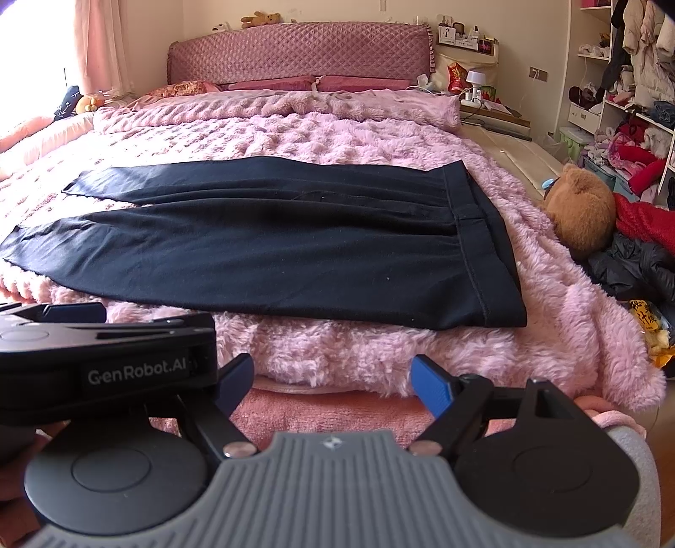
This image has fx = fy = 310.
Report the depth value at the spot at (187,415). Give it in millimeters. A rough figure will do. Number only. 72
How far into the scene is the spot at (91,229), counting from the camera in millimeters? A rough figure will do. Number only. 401
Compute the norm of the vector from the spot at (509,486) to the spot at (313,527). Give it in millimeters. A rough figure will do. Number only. 35
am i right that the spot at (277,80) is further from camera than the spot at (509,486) yep
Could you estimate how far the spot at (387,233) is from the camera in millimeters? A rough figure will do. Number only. 338
